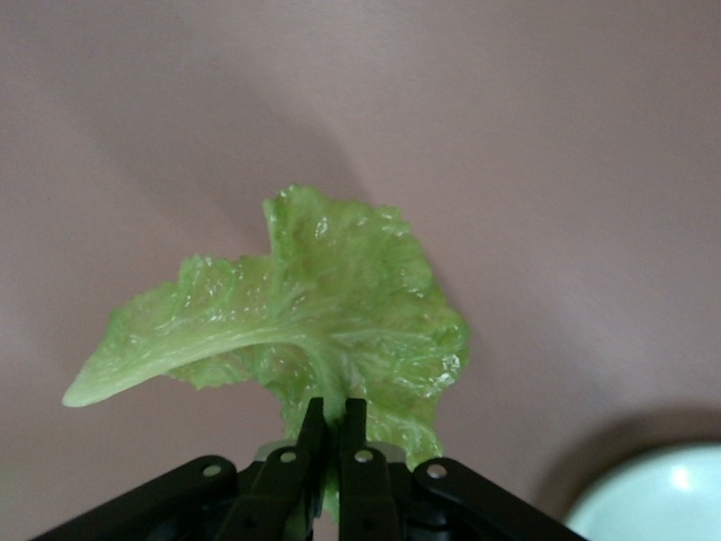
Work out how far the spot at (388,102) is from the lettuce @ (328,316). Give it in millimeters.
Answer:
156
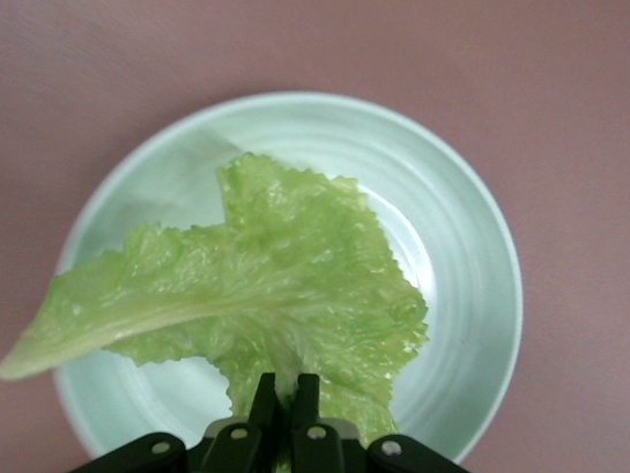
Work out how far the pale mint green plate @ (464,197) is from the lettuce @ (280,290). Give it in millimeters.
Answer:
88
